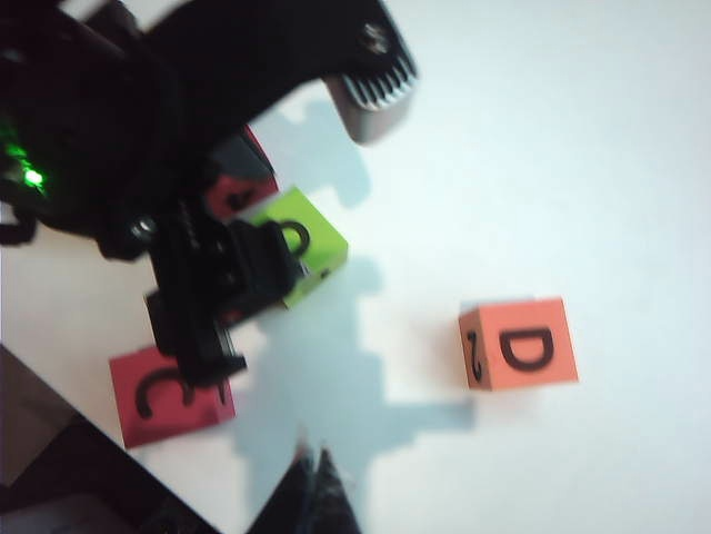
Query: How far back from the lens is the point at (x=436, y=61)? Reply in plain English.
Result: Seen from the camera, the point at (x=436, y=61) lies at a depth of 38.7 cm.
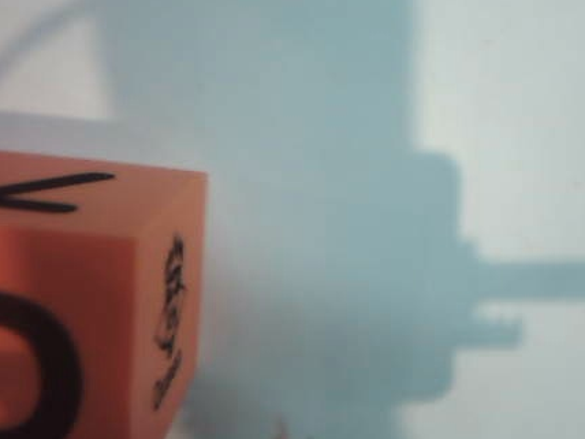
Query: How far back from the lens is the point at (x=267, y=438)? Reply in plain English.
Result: Seen from the camera, the point at (x=267, y=438) lies at a depth of 16.9 cm.
